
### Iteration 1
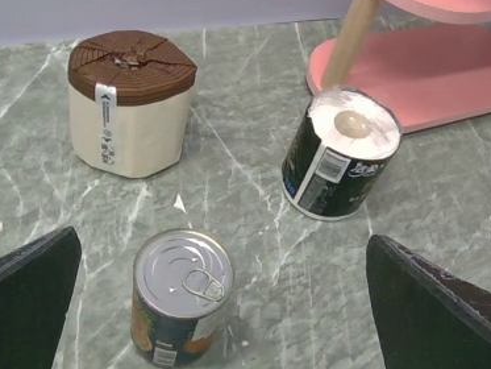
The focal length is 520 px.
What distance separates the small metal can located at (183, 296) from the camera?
36.6 cm.
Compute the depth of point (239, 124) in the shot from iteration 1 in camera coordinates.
63.4 cm.

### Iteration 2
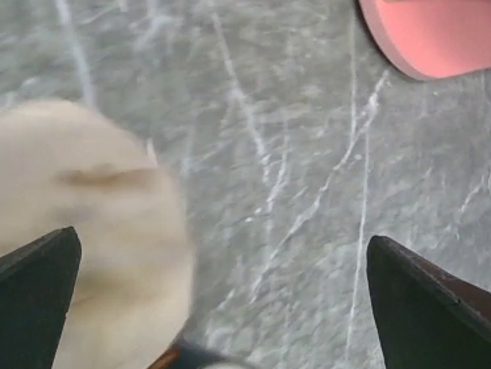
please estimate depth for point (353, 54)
45.7 cm.
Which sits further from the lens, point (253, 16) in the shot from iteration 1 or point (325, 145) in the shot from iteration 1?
Point (253, 16) in the shot from iteration 1.
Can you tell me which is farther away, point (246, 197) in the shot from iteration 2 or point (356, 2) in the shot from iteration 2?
Point (356, 2) in the shot from iteration 2.
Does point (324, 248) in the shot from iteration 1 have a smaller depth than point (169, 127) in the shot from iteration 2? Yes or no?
No.
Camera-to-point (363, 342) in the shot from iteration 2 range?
45.2 cm.
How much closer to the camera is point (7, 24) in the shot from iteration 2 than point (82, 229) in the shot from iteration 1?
21.9 cm.
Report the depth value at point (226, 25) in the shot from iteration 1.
75.4 cm.
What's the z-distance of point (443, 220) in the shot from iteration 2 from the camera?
53.1 cm.
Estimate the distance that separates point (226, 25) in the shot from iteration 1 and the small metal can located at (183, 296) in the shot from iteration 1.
49.9 cm.
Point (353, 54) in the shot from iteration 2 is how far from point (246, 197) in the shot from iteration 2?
17.4 cm.
